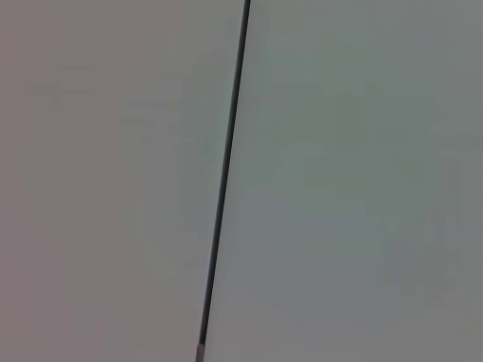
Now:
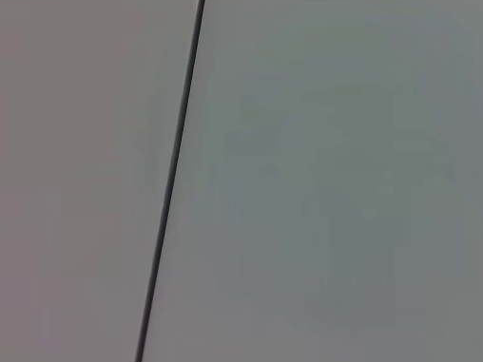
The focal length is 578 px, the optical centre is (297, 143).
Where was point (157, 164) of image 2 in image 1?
[213, 140]
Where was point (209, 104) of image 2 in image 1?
[261, 81]
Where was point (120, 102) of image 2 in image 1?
[176, 81]
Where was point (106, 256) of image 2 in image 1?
[170, 227]
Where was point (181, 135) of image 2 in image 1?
[234, 111]
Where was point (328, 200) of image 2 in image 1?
[379, 170]
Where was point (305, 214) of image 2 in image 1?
[357, 184]
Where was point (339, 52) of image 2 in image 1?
[386, 26]
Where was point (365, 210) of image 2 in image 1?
[416, 179]
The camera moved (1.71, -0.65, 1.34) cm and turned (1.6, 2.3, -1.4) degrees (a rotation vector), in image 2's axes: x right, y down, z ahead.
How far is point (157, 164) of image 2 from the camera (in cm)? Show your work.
In image 1: (213, 140)
Lens distortion: small
Corrected for the turn = (213, 140) rotated by (-1.6, -2.3, 1.4) degrees = (189, 154)
Disparity in x = 189 - 157 = 32 px
Pixels from centre = 189 - 297 = -108 px
Depth = (focal length × move right - pixels from centre × move ahead) / disparity = (578 × 1.71 - (-108) × 1.34) / 32 = (988.38 - (-144.72)) / 32 = 1133.1 / 32 = 35.4 cm
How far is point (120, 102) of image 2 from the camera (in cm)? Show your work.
In image 1: (176, 81)
Lens distortion: small
Corrected for the turn = (176, 81) rotated by (-1.6, -2.3, 1.4) degrees = (153, 94)
Disparity in x = 153 - 120 = 33 px
Pixels from centre = 153 - 297 = -144 px
Depth = (focal length × move right - pixels from centre × move ahead) / disparity = (578 × 1.71 - (-144) × 1.34) / 33 = (988.38 - (-192.96)) / 33 = 1181.34 / 33 = 35.8 cm
